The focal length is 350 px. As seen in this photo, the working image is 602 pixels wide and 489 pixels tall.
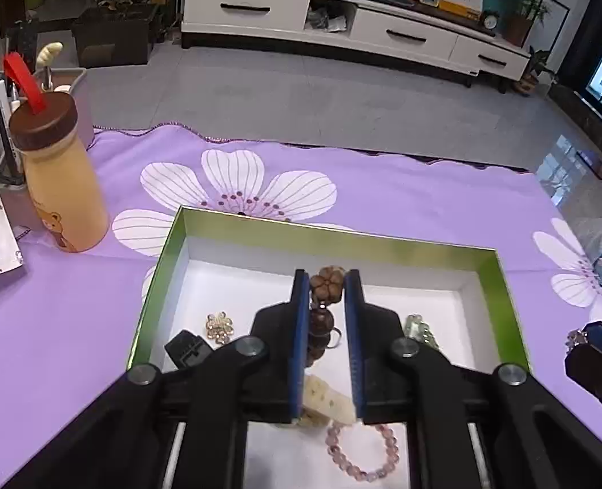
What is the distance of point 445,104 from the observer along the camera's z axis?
159.7cm

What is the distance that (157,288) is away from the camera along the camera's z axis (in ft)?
0.74

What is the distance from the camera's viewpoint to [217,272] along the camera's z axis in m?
0.31

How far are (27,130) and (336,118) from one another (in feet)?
4.17

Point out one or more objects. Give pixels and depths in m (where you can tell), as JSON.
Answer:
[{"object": "green box", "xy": [501, 302], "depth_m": 0.265}, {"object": "black watch", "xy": [188, 348], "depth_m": 0.200}, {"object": "brown cap", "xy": [44, 121], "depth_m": 0.195}, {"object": "gold flower brooch", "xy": [218, 326], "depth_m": 0.270}, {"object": "brown wooden bead bracelet", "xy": [327, 285]}]

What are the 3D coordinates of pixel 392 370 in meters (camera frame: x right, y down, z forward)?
(0.021, 0.031, 0.079)

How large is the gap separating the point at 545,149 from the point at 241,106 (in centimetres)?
164.4

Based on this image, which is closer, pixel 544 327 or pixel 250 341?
pixel 250 341

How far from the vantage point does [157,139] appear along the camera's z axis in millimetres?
390

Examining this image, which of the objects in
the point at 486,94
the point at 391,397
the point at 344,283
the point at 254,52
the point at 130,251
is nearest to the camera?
the point at 391,397

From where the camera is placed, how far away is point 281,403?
7.4 cm

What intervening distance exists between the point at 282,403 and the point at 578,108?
3.01m

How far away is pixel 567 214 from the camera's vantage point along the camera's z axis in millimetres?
1254

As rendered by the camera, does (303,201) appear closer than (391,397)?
No

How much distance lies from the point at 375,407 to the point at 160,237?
11.75 inches

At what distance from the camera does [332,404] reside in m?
0.20

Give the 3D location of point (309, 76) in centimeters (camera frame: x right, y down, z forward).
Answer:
(3.3, -77.8, 150.3)

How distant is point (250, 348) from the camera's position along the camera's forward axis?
0.277 feet
